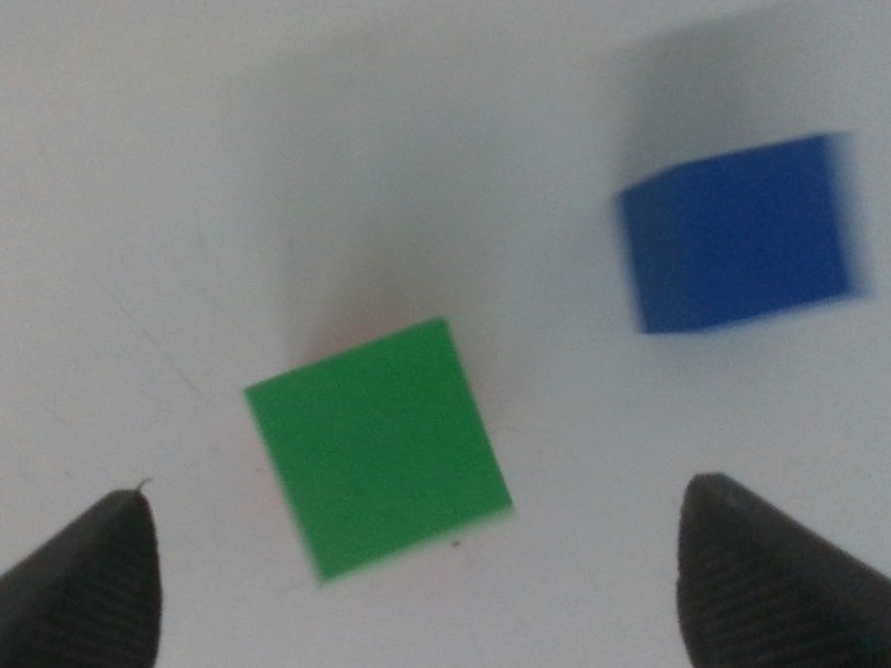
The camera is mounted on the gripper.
<question>Is the blue cube at x=735, y=231 less than 8.4 centimetres away from the gripper tips or not? (Y/N)</question>
<answer>N</answer>
<question>How far to go forward till I'm level with the green cube at x=370, y=421?</question>
<answer>The approach depth from the fingertips to the green cube at x=370, y=421 is about 8.1 centimetres.</answer>
<question>My fingers vs the green cube at x=370, y=421: how far apart, left to right?</question>
<answer>To line the gripper up with the green cube at x=370, y=421, it needs to move 0.9 centimetres left.</answer>
